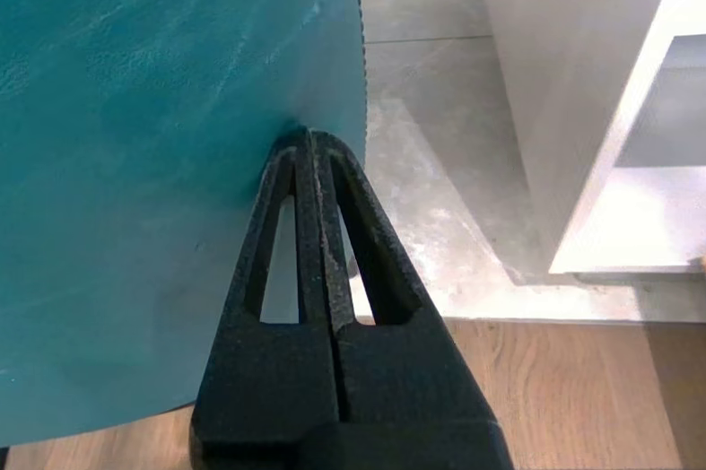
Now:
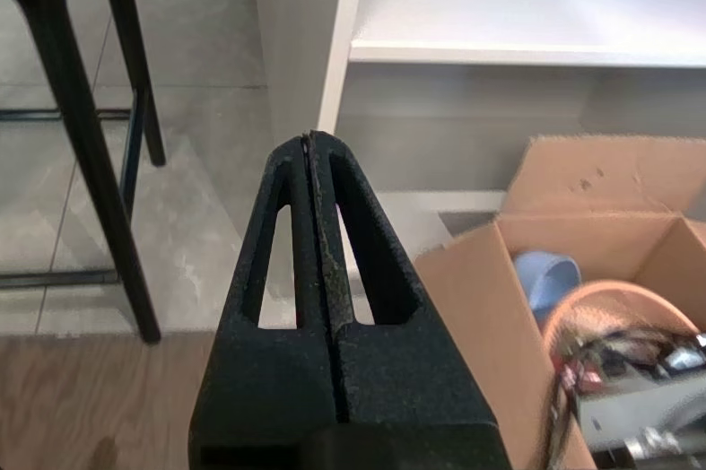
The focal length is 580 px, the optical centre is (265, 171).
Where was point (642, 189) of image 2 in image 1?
out of view
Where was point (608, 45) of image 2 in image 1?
out of view
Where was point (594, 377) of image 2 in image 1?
out of view
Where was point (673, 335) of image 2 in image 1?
out of view
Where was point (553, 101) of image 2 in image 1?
out of view
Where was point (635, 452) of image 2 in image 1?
out of view
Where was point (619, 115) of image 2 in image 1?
out of view
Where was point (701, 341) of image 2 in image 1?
out of view
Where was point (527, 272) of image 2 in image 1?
out of view
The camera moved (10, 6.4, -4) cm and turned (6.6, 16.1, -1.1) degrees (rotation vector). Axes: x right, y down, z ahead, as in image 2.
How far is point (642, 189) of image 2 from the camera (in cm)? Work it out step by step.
Match in image 1: out of view, so can't triangulate
Depth by eye: about 70.4 cm
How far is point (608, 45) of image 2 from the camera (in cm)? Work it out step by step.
Match in image 1: out of view, so can't triangulate
Depth by eye: about 57.1 cm
